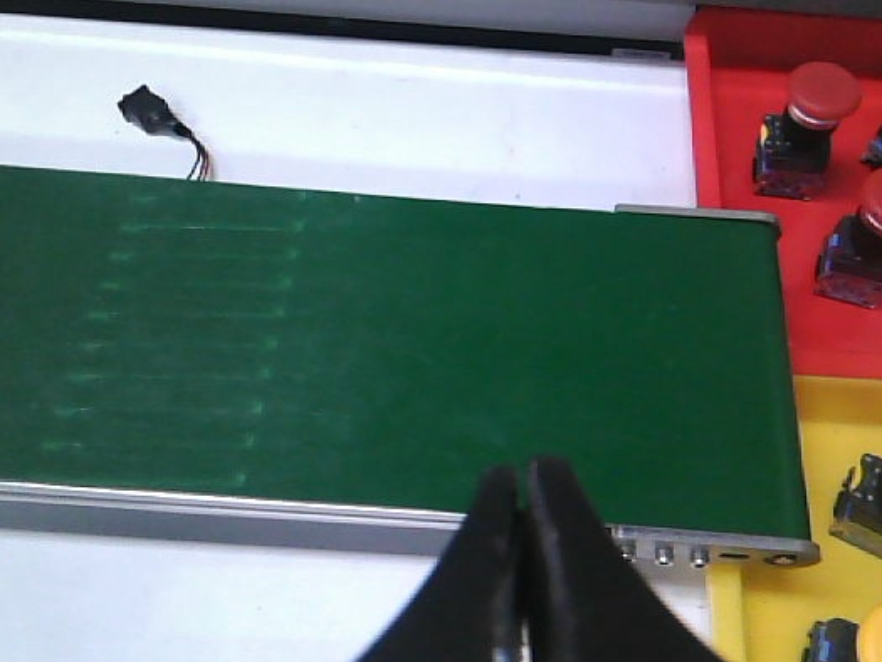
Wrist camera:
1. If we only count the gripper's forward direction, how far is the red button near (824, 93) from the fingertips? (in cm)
~33.0 cm
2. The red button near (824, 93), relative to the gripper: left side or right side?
right
